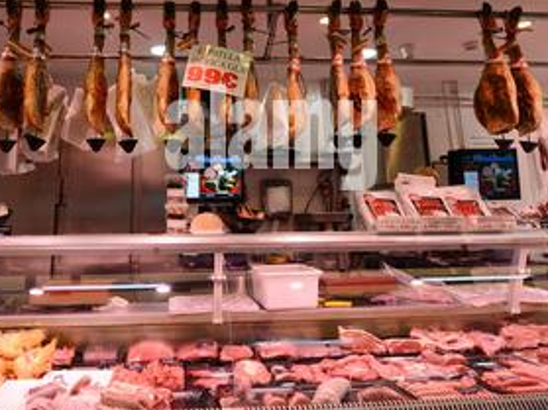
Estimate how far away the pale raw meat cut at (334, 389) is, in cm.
220.8
